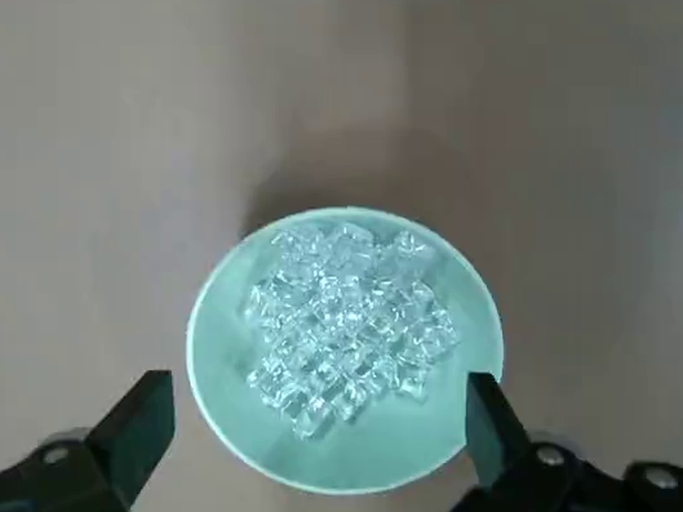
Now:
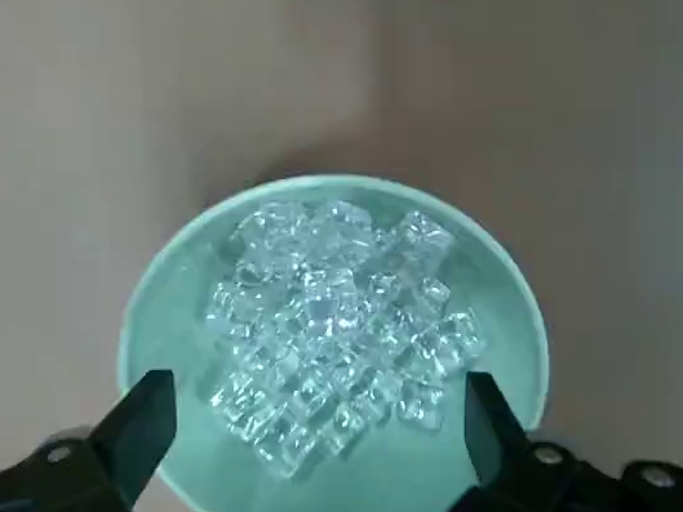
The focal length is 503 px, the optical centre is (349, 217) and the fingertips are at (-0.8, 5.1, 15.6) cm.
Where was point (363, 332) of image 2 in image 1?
[366, 324]
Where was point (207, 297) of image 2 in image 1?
[246, 296]
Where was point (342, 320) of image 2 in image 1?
[350, 314]
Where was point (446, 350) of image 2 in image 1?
[430, 338]
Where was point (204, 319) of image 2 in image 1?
[243, 313]
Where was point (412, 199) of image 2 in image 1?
[401, 224]
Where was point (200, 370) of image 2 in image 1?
[240, 354]
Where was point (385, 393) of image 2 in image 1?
[384, 373]
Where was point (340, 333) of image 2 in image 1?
[349, 325]
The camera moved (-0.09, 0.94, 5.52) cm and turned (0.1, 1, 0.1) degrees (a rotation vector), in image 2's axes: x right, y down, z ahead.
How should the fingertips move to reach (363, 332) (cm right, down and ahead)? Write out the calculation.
In image 1: (366, 324)
Lens distortion: small
With the camera's turn undone = (366, 324) rotated by (-0.1, -1, -0.1) degrees = (357, 325)
Disparity in y = 325 - 332 = -7 px, too small to triangulate
Estimated depth ~ 19.3 cm
Right of the camera = (x - centre x) * depth / focal length = (363 - 349) * 19.3 / 503 = 0.5 cm
Down from the camera = (y - centre y) * depth / focal length = (332 - 217) * 19.3 / 503 = 4.4 cm
Offset = (right, down, depth) - fingertips = (0.5, 4.4, 19.3) - (-0.8, 5.1, 15.6) = (1.3, -0.7, 3.7) cm
Would closing now pinch that exact spot? no
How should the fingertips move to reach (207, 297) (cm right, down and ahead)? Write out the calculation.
In image 1: (246, 296)
Lens distortion: small
With the camera's turn undone = (246, 296) rotated by (-0.1, -1, -0.1) degrees = (237, 297)
Disparity in x = 237 - 207 = 30 px
Pixels from centre = 237 - 349 = -112 px
Depth = (focal length * move right - pixels from centre * move ahead) / disparity = (503 * (-0.09) - (-112) * 5.52) / 30 = (-45.27 - (-618.24)) / 30 = 572.97 / 30 = 19.1 cm
Right of the camera = (x - centre x) * depth / focal length = (207 - 349) * 19.1 / 503 = -5.4 cm
Down from the camera = (y - centre y) * depth / focal length = (297 - 217) * 19.1 / 503 = 3.0 cm
Offset = (right, down, depth) - fingertips = (-5.4, 3.0, 19.1) - (-0.8, 5.1, 15.6) = (-4.6, -2.1, 3.5) cm
Would closing now pinch that exact spot? no
